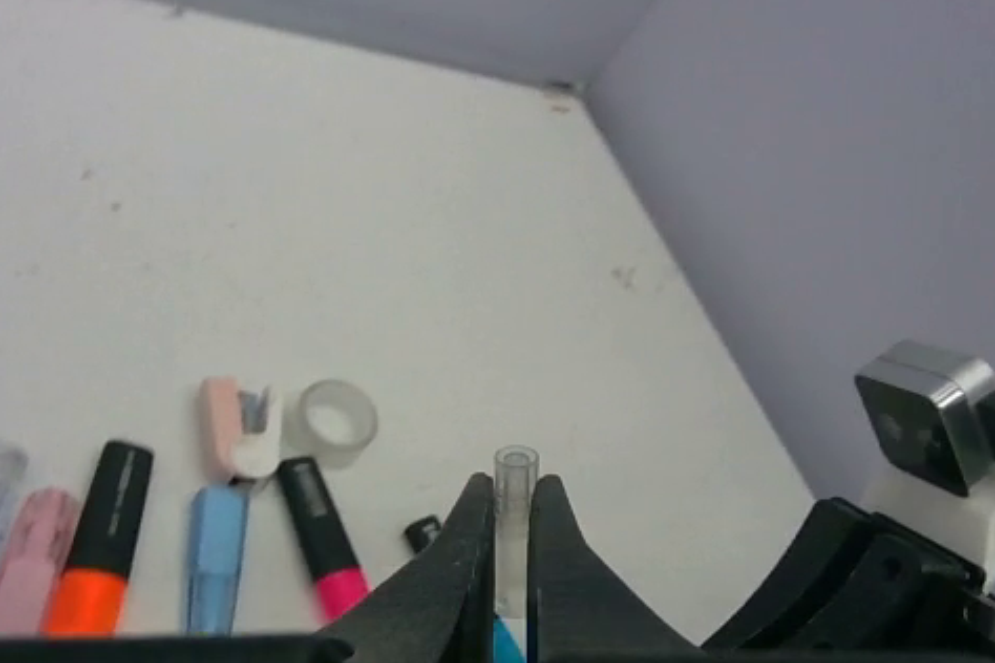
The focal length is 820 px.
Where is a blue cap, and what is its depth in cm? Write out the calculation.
Pixel: (219, 510)
Edge pixels: (190, 558), (240, 562)
Size in the image = sqrt((240 - 190)^2 + (562 - 558)^2) = 50 px
Actual size ≈ 2.3 cm
Depth = focal length * actual size / size in the image = 820 * 2.3 / 50 = 37.7 cm
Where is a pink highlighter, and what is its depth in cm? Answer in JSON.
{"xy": [47, 521], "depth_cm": 36.8}
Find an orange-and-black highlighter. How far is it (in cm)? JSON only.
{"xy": [89, 594], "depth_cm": 35.8}
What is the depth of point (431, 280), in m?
0.623
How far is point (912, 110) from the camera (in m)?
0.716
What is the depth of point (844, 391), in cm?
77.9
